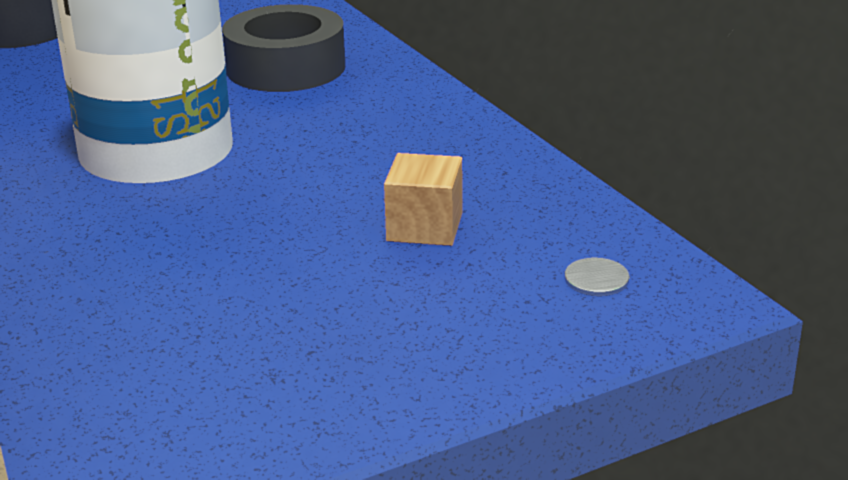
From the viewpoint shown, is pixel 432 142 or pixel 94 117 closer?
pixel 94 117

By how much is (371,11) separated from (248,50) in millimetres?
845

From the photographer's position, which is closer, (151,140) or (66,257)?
(66,257)

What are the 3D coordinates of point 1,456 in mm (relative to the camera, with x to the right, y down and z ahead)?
(-98, 50, 304)

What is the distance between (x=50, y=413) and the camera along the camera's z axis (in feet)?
1.139

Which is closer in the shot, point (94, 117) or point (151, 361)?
point (151, 361)

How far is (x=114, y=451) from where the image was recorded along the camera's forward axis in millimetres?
333

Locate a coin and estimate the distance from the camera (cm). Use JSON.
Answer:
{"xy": [596, 276], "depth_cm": 39.8}

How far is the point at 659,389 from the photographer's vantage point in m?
0.364

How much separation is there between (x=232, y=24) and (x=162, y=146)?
0.104 metres

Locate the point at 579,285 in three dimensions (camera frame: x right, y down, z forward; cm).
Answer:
(4.7, 1.4, 39.3)

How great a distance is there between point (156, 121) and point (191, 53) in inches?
1.04

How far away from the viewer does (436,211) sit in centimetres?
41.3

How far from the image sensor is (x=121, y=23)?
431 millimetres

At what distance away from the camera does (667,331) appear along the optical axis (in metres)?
0.375

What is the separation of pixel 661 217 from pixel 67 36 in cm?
61.2

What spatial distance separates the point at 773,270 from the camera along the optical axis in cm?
87.3

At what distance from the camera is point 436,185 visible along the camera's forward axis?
0.409 metres
